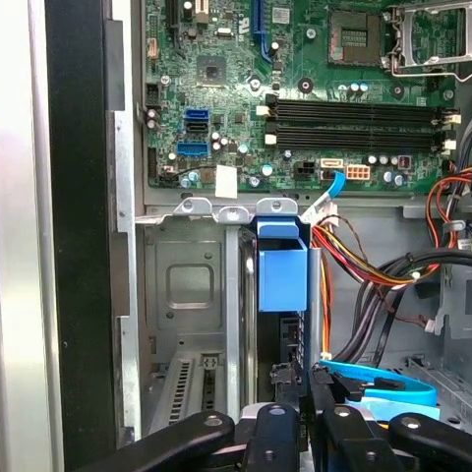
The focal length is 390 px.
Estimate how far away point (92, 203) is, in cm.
13.8
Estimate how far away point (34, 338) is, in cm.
30.5
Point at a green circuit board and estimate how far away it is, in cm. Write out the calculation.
Position in the image: (206, 64)
Opposite edges: (145, 96), (453, 96)
Span in the image = 453 − 145 = 308 px
Actual span ≈ 24.4 cm
Distance = focal length × actual span ÷ span in the image = 390 × 24.4 ÷ 308 = 30.9 cm
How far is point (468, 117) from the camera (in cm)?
33.0
